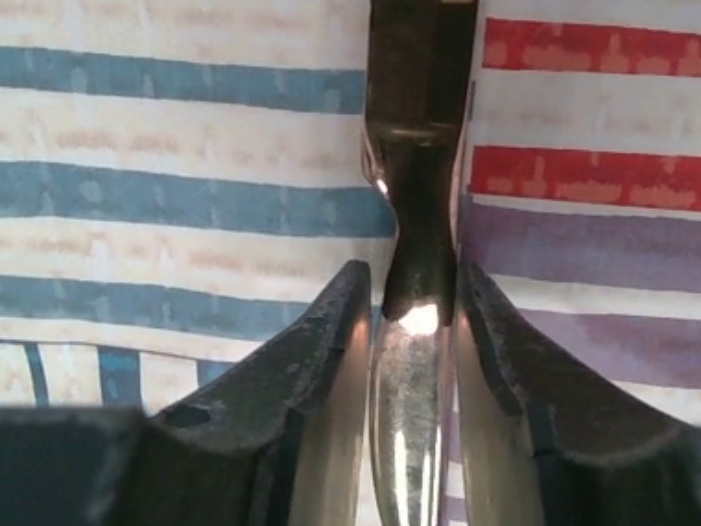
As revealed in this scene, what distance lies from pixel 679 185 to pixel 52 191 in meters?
0.13

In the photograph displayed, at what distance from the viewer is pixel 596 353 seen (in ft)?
0.50

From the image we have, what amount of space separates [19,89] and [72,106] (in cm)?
1.1

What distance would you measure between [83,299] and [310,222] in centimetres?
5.7

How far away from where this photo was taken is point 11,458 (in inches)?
1.40

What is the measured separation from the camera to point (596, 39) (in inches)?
4.86

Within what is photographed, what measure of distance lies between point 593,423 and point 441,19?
0.257 ft

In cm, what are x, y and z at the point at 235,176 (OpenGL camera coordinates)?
(-2.3, 1.8, -14.8)

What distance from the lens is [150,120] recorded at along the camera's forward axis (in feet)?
0.48

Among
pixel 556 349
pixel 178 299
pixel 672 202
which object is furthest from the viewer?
pixel 178 299

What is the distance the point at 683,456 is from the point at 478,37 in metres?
0.11

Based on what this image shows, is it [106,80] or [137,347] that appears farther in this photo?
[137,347]

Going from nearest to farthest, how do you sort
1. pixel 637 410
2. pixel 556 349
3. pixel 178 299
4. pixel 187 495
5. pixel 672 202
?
pixel 187 495 → pixel 637 410 → pixel 556 349 → pixel 672 202 → pixel 178 299

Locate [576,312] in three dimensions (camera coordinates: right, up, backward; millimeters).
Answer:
(48, -10, -150)

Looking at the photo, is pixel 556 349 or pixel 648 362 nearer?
pixel 556 349

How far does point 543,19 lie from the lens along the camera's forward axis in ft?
0.40

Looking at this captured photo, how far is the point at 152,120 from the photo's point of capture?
0.14 metres

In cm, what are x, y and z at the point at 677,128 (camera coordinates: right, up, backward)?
(6.1, 2.5, -12.9)

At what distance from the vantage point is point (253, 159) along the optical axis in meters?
0.14

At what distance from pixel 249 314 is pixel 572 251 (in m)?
0.07

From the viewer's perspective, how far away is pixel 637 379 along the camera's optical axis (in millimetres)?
155

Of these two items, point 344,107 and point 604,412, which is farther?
point 344,107

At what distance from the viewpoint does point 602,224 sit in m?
0.14
